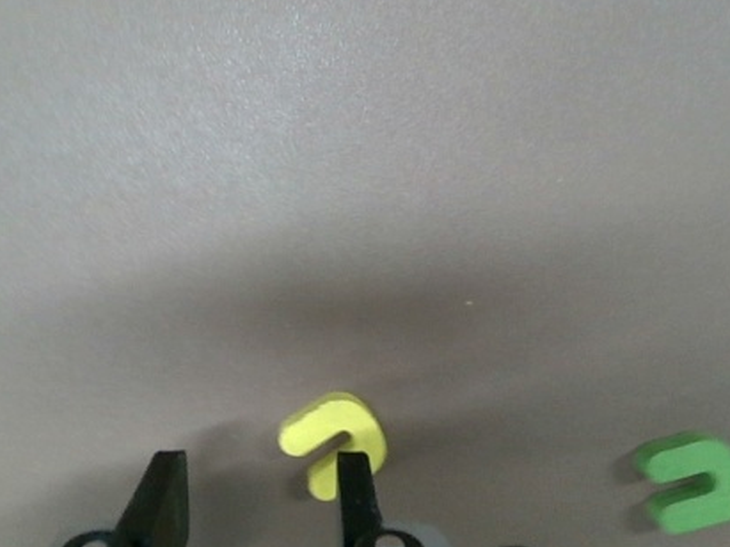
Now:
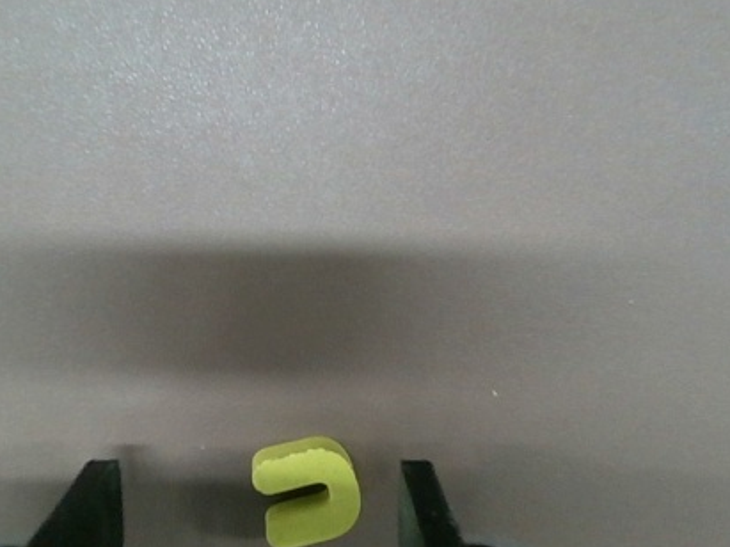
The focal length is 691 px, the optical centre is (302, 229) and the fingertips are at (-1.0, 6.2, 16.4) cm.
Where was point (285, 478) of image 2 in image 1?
[308, 437]
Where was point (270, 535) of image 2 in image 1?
[315, 488]
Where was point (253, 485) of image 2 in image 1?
[284, 449]
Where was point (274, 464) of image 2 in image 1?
[296, 427]
